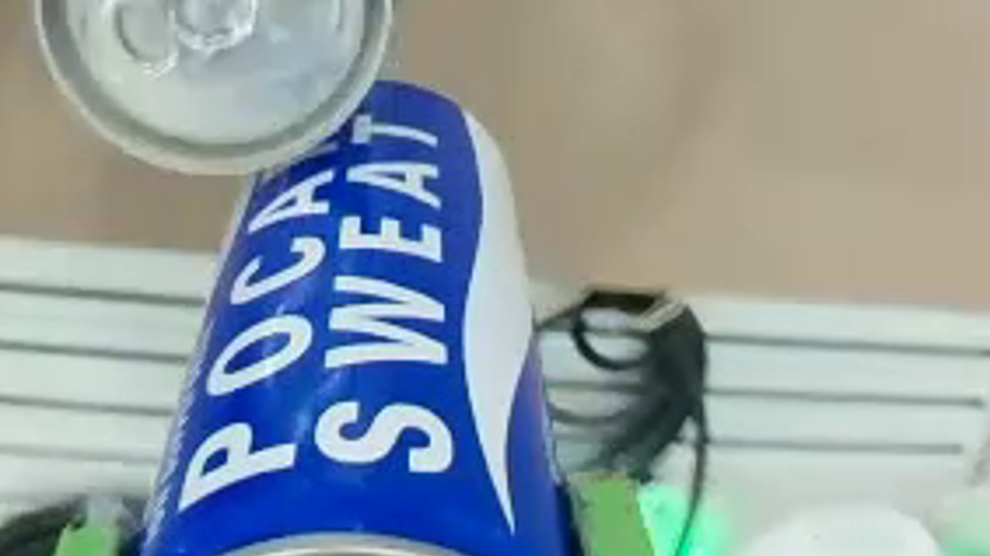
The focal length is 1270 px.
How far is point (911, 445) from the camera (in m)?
0.62
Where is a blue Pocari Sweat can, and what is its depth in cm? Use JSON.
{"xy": [348, 403], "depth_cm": 12.9}
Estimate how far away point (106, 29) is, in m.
0.18
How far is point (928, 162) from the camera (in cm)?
37.1
